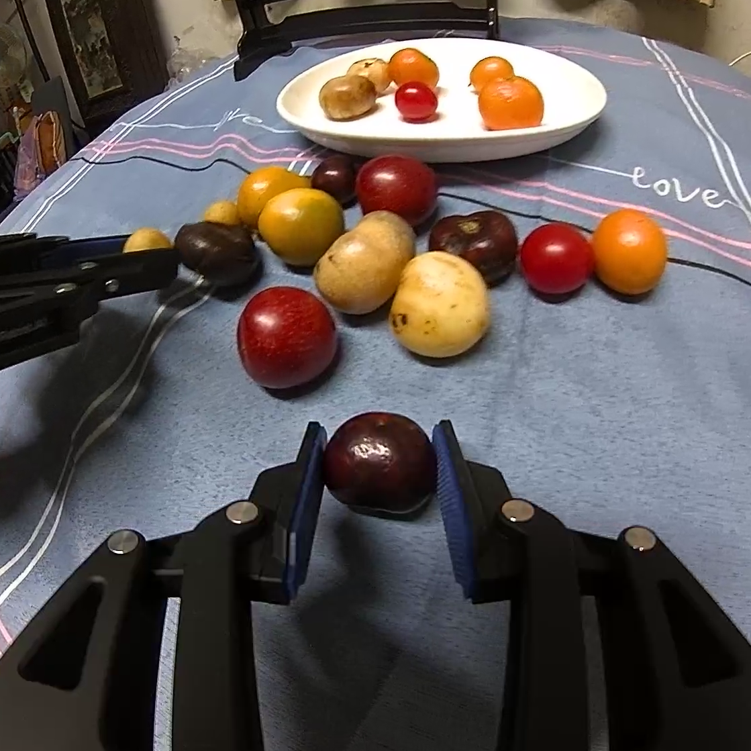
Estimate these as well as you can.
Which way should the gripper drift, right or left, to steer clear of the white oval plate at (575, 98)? left
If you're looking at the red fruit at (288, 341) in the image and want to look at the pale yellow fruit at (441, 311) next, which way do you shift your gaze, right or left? right
